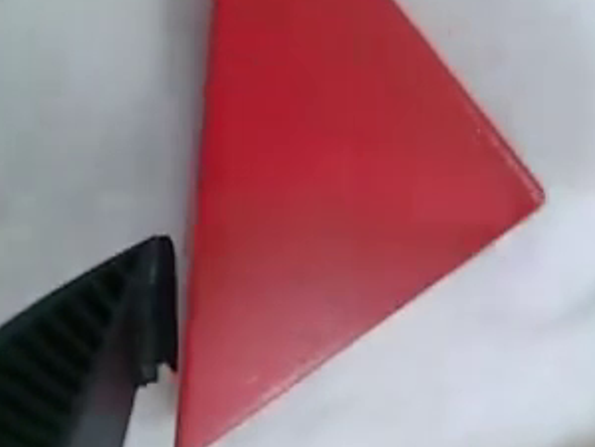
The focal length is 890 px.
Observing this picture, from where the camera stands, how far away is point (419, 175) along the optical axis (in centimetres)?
12.3

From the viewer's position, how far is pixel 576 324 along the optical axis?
0.144m

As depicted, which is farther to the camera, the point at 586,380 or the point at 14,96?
the point at 586,380

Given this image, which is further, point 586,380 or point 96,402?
point 586,380

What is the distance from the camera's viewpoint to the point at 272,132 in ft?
0.391

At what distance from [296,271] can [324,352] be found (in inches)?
0.52

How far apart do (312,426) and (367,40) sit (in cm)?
6.4

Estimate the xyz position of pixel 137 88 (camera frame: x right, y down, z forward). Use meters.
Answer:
(-0.022, -0.019, 0.122)

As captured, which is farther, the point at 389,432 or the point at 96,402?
the point at 389,432

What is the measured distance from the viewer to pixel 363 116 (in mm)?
120

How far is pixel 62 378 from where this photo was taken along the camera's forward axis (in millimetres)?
101

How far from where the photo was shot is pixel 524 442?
14.9 cm

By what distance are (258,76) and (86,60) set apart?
0.97 inches

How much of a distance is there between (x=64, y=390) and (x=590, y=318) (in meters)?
0.083

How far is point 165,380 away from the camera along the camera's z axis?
0.456 ft

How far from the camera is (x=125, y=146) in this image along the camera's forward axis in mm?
125

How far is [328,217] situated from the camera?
0.124 m

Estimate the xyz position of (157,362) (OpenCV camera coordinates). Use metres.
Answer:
(-0.019, 0.019, 0.123)

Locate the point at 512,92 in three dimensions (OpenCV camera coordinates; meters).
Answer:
(0.030, -0.019, 0.129)

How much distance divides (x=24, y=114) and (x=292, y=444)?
6.7 cm
